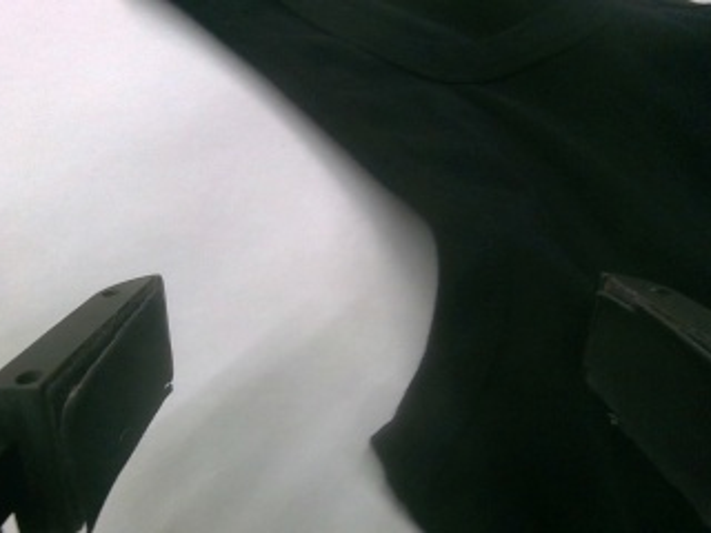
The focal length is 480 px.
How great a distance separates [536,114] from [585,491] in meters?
0.131

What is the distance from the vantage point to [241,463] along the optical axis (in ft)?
0.405

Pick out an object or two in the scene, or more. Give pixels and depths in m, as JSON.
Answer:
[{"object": "black cloth", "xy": [578, 167], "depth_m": 0.176}]

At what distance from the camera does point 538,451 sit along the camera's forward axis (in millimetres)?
122

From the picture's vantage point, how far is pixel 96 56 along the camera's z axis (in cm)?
17.8

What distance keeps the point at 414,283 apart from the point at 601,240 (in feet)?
0.222

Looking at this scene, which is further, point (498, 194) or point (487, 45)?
point (487, 45)

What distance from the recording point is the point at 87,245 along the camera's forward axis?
0.144 metres

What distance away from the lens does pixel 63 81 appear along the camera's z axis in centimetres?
17.0

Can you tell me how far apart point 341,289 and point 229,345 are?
0.037 m

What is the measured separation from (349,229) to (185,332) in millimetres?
61

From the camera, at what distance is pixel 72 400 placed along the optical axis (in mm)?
61

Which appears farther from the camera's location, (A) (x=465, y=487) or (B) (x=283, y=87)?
(B) (x=283, y=87)

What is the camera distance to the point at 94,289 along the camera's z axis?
0.138 meters

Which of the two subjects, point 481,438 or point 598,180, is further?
point 598,180

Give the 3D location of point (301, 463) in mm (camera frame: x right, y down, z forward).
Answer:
(-14, 52, 126)

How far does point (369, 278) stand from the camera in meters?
0.153

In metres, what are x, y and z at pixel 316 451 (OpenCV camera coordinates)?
(-0.011, 0.049, 0.128)
